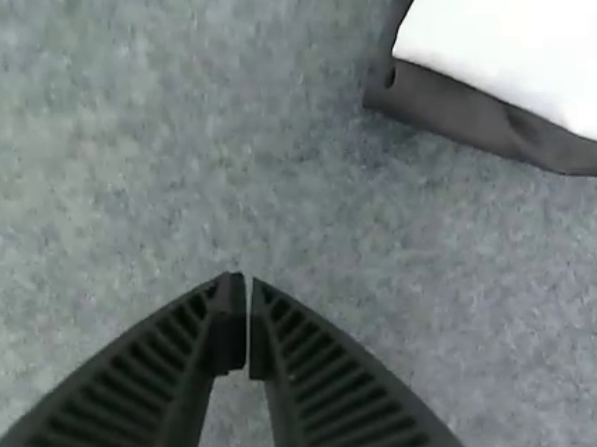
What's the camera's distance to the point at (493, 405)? ~28.2 centimetres
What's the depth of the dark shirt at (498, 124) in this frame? ~26.9 centimetres
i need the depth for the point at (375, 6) ~30.4 centimetres
